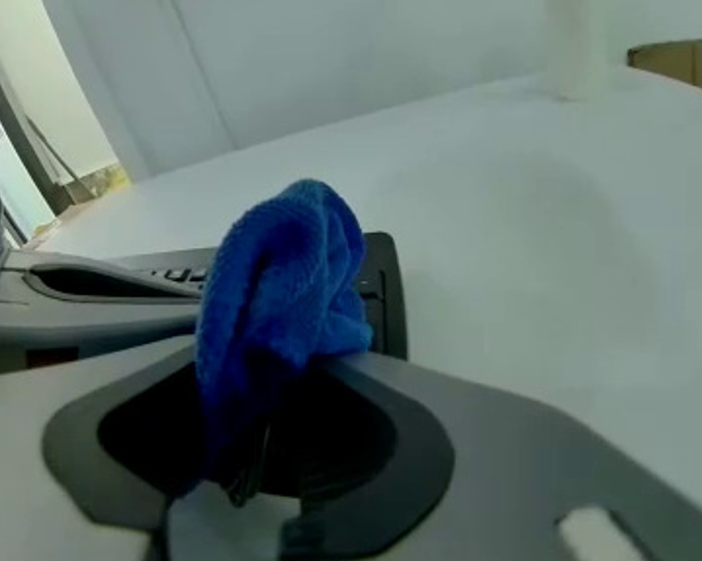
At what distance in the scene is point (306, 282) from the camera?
79mm

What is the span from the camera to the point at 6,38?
1.324 ft

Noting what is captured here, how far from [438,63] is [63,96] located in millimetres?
1434

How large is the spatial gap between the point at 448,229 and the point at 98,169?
4.880ft

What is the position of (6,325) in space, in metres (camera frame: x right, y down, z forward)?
(-0.101, 0.024, 0.054)

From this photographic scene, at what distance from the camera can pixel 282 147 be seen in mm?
451

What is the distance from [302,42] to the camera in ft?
1.552

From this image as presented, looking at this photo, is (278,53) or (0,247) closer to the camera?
(0,247)

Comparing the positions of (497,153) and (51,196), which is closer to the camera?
(497,153)

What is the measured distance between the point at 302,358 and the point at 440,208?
191 millimetres

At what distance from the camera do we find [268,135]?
0.623 meters

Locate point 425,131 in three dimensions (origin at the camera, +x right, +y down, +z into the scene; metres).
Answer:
(0.102, -0.178, 0.349)

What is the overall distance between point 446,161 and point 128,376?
0.305m

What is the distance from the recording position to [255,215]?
0.074 meters

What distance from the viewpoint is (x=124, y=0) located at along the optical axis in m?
0.333

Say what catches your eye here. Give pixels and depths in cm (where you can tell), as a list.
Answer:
- white vase [570, 26]
- cloth [278, 276]: 7.8 cm

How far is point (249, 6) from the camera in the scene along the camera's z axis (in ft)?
1.332

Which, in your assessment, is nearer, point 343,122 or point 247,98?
point 343,122
